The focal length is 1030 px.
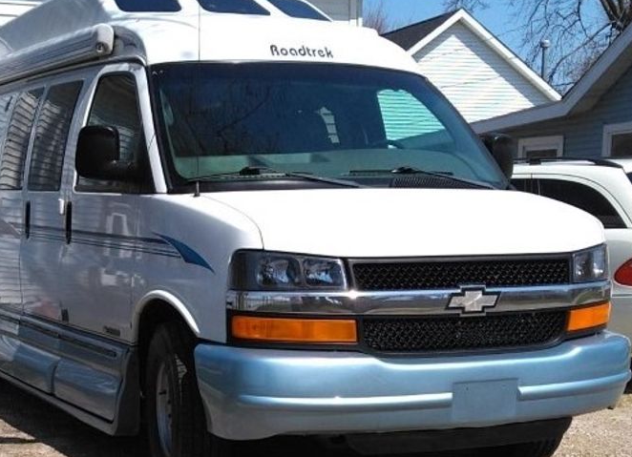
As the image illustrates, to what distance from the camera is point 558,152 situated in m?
18.0

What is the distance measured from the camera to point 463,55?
29.8 meters

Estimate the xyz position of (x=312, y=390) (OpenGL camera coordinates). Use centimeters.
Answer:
(-1, -64, -407)

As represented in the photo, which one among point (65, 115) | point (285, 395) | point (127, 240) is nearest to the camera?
point (285, 395)

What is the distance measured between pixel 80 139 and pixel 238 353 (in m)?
1.55

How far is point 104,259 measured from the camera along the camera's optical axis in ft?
17.5

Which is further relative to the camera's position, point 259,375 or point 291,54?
point 291,54

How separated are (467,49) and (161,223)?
26.1 metres

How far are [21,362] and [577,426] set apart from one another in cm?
347

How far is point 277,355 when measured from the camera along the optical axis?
13.5 feet

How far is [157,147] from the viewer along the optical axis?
4.96 metres

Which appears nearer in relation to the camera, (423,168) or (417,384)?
(417,384)

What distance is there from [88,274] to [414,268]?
206 centimetres

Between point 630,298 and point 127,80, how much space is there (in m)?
3.75

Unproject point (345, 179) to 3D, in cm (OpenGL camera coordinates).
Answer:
(14, 23, -493)

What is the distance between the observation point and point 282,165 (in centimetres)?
499

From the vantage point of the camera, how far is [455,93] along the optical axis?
29319 mm

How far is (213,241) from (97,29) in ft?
6.27

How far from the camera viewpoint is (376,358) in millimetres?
4193

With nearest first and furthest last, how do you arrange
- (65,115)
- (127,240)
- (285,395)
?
(285,395) < (127,240) < (65,115)

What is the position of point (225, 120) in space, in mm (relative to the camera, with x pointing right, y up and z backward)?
(-447, 534, -5083)

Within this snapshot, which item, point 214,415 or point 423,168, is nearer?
point 214,415

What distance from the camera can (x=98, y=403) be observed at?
5.26 metres
